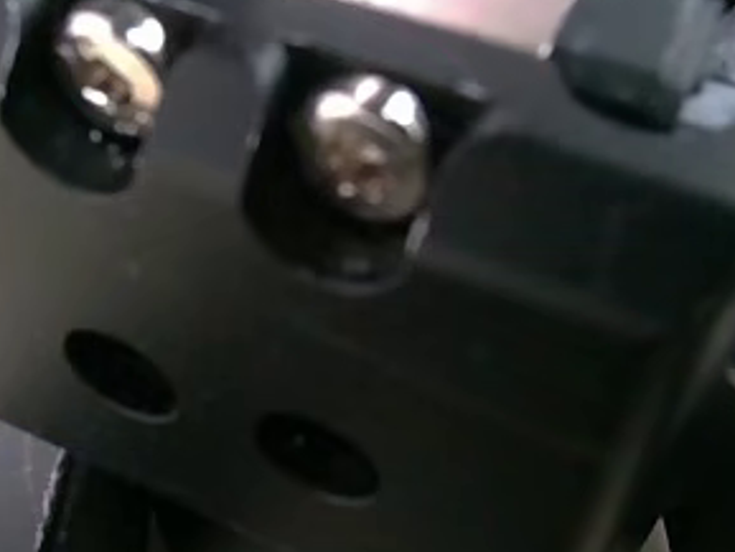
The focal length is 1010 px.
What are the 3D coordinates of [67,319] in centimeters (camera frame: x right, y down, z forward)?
(-1.5, 0.2, 5.0)

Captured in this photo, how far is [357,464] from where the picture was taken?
0.171ft

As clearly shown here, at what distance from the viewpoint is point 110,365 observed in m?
0.054

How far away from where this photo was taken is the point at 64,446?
0.196ft

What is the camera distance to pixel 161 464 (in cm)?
5.6

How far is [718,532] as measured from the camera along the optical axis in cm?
7.4

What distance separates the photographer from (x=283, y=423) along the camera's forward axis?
51 mm

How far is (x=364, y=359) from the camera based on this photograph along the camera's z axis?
1.83 inches

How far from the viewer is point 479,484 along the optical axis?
4.9cm

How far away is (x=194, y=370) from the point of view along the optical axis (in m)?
0.049

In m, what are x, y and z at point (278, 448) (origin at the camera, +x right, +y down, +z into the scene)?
(-0.005, 0.009, 0.052)
